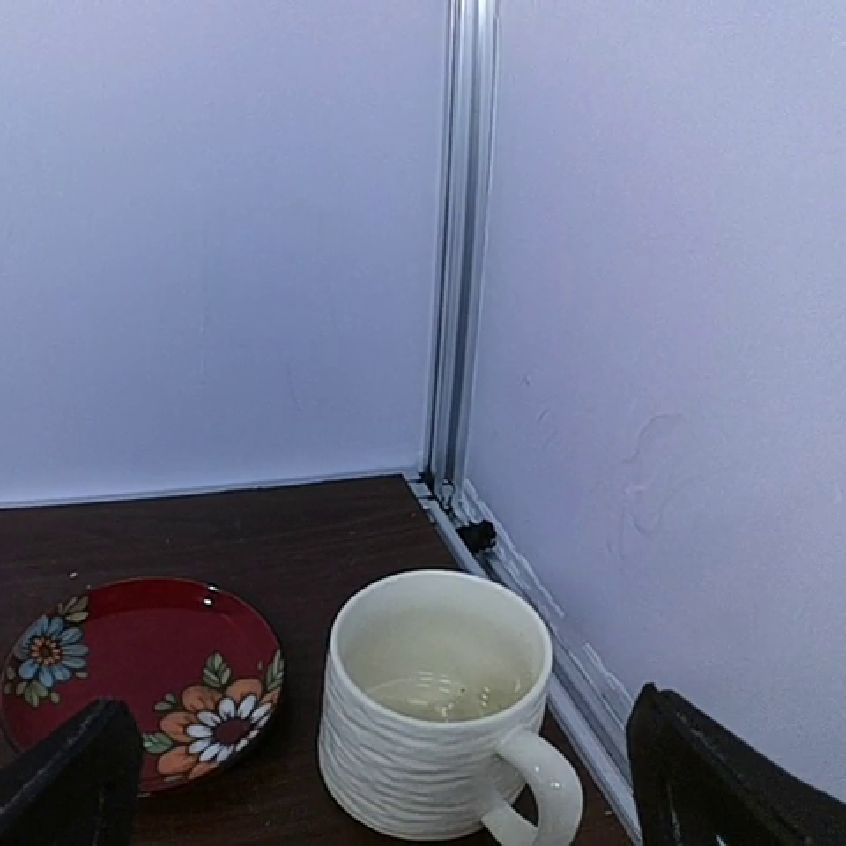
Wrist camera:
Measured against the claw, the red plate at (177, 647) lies left.
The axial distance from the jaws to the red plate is 169 mm.
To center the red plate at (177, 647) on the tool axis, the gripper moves 114 mm to the left and 156 mm down.
